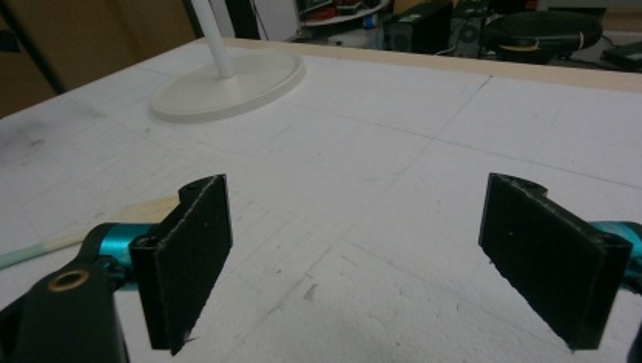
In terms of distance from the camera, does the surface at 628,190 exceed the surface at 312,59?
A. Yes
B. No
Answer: B. No
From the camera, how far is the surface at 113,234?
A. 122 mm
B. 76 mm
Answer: B. 76 mm
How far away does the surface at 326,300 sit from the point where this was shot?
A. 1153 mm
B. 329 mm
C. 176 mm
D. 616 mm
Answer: C. 176 mm
